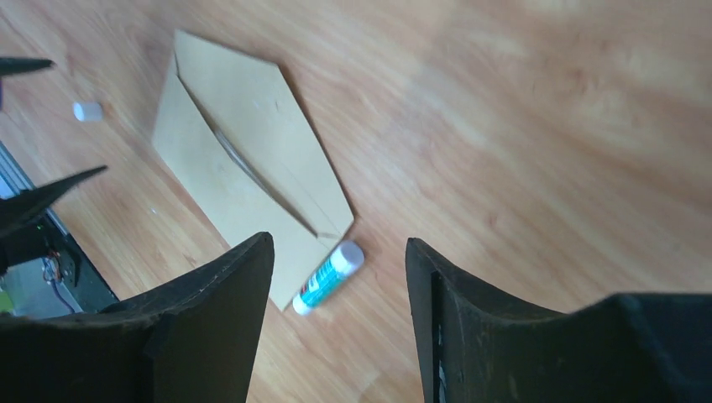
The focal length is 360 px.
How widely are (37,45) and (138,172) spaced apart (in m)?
0.249

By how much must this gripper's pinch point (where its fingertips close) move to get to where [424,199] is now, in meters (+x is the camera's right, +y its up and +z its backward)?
(0.049, 0.018, -0.067)

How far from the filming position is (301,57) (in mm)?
240

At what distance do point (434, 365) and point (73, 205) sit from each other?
0.618m

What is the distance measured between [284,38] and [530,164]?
176 millimetres

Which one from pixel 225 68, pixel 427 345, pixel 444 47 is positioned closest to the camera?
pixel 427 345

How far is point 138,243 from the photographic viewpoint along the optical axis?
439 mm

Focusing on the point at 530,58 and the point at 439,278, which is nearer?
the point at 439,278

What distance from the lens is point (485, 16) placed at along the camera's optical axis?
0.174 metres

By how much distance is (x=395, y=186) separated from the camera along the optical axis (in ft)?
0.736

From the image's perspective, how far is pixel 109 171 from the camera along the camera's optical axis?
438 mm

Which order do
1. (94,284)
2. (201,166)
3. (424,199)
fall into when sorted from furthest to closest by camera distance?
(94,284) > (201,166) > (424,199)

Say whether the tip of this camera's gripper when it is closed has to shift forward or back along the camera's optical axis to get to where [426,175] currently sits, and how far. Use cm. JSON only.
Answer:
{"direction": "forward", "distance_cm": 6.2}

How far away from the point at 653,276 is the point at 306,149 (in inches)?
8.10

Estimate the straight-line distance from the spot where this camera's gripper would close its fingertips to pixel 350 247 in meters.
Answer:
0.097

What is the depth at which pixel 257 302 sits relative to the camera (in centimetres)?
12.5

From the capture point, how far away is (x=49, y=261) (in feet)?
2.071

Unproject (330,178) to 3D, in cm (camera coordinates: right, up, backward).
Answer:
(-1.5, 1.5, -24.9)

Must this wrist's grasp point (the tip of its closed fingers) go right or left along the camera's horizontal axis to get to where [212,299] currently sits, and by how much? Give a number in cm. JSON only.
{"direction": "left", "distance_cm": 2.8}

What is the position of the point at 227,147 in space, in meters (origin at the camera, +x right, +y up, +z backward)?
(-0.105, 0.044, -0.301)

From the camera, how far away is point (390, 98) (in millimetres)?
212

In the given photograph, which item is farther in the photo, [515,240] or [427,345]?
[515,240]

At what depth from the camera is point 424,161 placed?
0.689ft

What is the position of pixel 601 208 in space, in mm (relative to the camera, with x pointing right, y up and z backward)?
(117, -4, -167)

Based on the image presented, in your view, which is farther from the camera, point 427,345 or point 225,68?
point 225,68

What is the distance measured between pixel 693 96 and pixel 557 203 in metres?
0.065

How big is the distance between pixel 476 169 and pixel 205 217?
0.261 m
